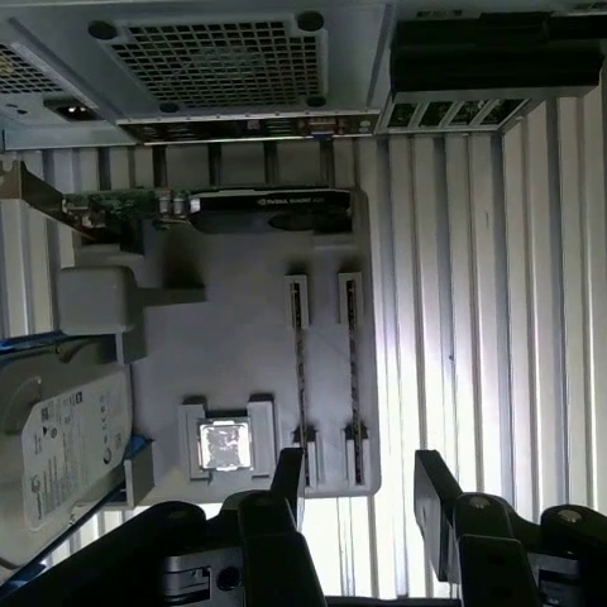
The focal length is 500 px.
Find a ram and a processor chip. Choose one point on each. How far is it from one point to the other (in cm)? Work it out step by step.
Ram: pixel (301, 368), depth ≈ 34.6 cm
Processor chip: pixel (224, 445), depth ≈ 34.0 cm
Gap across the image ≈ 7.4 cm
Depth gap = 34.6 - 34.0 = 0.6 cm
Total distance = √(gap across the image² + depth gap²) = √(7.4² + 0.6²) = 7.4 cm
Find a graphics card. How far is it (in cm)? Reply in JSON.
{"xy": [237, 205], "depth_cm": 27.1}
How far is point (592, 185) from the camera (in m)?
0.35
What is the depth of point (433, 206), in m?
0.35
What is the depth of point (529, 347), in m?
0.35
